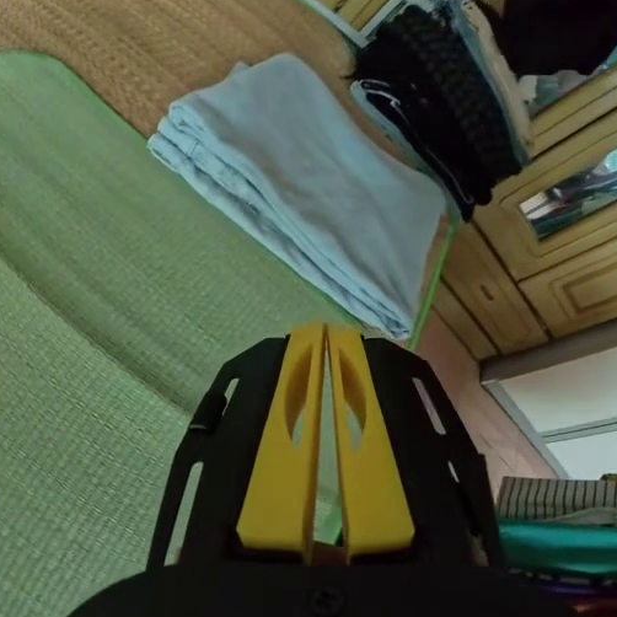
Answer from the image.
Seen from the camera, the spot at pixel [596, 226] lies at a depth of 1350 mm.
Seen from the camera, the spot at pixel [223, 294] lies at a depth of 536 mm.
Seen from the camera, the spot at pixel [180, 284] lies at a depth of 503 mm.
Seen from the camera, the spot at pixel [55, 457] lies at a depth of 320 mm.
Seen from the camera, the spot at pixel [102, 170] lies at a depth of 498 mm.
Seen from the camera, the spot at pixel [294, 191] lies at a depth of 627 mm.
